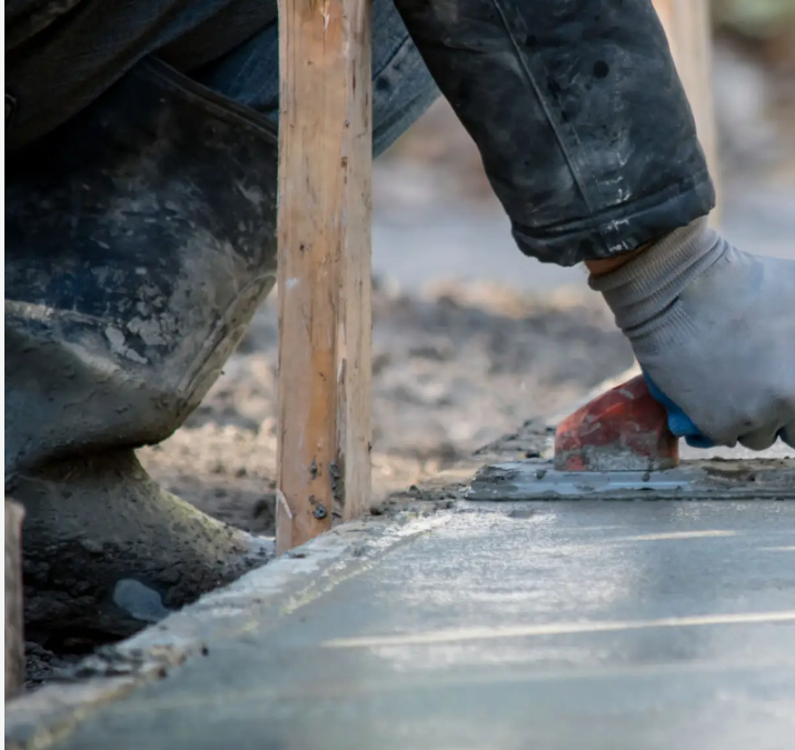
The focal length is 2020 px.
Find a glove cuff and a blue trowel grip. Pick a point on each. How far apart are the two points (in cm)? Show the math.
Glove cuff: pixel (658, 278), depth ≈ 130.5 cm
Blue trowel grip: pixel (678, 419), depth ≈ 134.6 cm
Offset across the image ≈ 9.4 cm
Depth offset = 134.6 − 130.5 = 4.1 cm
Total distance = √(offset across the image² + depth offset²) = √(9.4² + 4.1²) = 10.3 cm
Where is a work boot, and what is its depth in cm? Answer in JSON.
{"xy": [126, 341], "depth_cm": 135.1}
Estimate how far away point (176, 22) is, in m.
1.381
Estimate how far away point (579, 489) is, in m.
1.330
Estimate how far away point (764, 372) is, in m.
1.294
